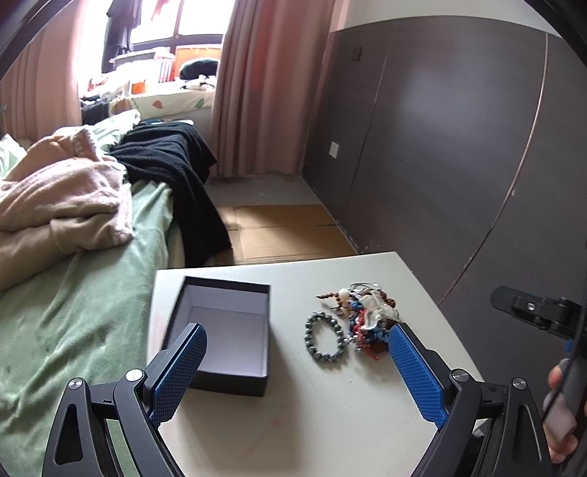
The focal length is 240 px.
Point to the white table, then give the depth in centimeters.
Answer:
(314, 415), 19.9 centimeters

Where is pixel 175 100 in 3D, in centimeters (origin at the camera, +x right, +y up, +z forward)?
(-76.4, 91.7, 123.1)

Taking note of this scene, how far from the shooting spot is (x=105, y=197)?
13.94 inches

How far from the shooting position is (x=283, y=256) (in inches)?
41.93

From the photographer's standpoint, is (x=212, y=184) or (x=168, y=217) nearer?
(x=168, y=217)

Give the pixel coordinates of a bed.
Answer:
(73,298)

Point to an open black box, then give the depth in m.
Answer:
(226,333), 0.264 m

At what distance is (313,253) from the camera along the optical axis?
1.112 meters

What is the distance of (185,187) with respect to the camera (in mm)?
647

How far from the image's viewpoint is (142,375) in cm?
6.1

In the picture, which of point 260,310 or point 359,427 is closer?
point 359,427

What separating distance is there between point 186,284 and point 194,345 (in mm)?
182

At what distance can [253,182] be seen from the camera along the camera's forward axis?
161.5 centimetres

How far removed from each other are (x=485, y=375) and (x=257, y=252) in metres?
1.020

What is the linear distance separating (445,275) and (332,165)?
0.932m

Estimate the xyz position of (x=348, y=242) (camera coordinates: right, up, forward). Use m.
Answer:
(0.289, -0.019, 1.228)

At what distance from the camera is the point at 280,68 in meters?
1.220

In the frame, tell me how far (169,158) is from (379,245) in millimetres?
881

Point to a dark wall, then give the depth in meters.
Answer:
[450, 143], 0.606 meters

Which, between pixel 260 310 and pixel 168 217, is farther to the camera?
pixel 168 217

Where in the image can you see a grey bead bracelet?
[325, 337]

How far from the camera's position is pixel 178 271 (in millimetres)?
328
